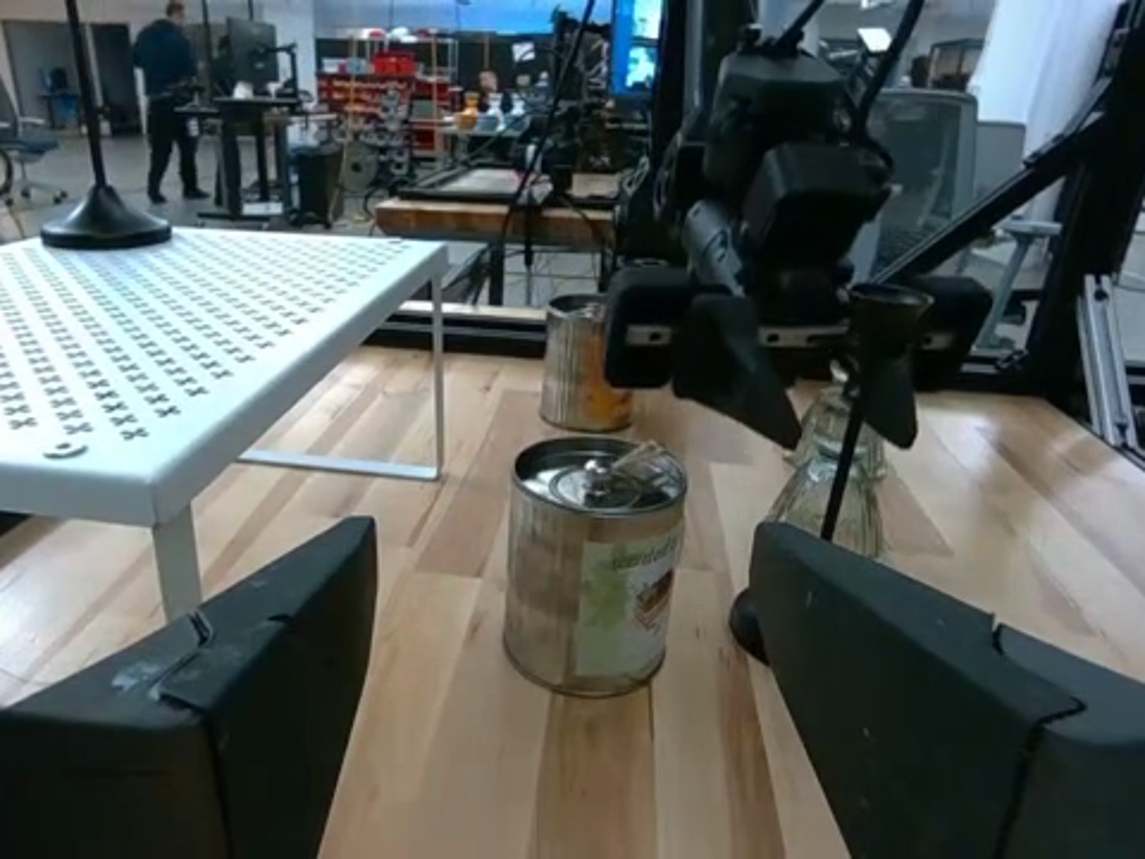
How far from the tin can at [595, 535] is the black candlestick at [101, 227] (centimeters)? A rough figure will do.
33 centimeters
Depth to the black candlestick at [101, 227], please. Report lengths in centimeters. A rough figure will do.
43 centimeters
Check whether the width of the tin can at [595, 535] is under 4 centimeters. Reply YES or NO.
NO
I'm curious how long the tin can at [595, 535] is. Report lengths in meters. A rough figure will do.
0.11 meters
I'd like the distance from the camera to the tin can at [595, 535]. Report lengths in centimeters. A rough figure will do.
30 centimeters
